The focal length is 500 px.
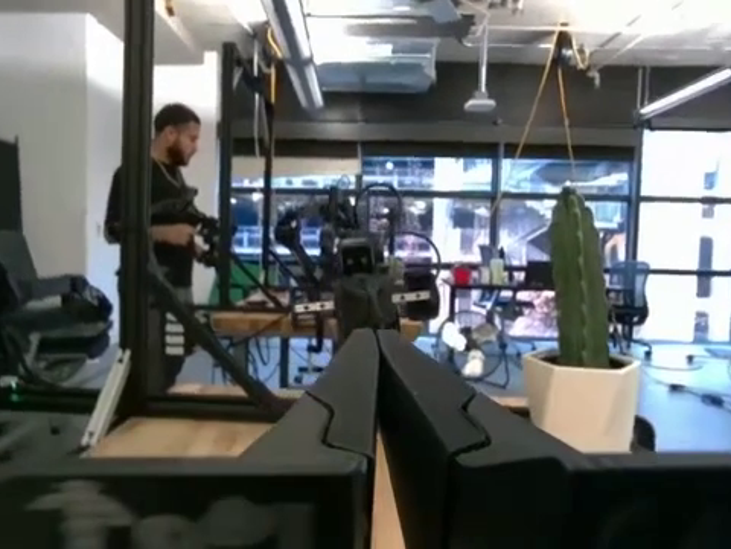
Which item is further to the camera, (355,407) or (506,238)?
(506,238)

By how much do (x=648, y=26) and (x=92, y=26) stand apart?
4.15 meters

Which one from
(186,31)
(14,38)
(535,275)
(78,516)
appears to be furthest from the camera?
(535,275)

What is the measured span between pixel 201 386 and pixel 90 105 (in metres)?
3.37

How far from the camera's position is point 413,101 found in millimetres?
4726

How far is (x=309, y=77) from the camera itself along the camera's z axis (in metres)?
3.83

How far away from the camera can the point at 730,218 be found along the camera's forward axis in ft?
15.34

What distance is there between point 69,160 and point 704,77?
512.6cm

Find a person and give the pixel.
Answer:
[166,229]

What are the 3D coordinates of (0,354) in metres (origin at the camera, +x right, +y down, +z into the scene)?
(-0.585, 0.128, 0.759)

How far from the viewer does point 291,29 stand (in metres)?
3.21

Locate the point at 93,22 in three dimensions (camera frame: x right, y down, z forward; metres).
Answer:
(-1.979, -1.835, 3.475)

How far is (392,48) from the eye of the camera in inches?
158.36

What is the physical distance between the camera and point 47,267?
135.27 inches

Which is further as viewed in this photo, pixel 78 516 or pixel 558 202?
pixel 558 202

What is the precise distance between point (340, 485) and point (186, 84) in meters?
4.45

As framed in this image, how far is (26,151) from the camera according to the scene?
3.40m

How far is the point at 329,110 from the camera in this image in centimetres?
476.7
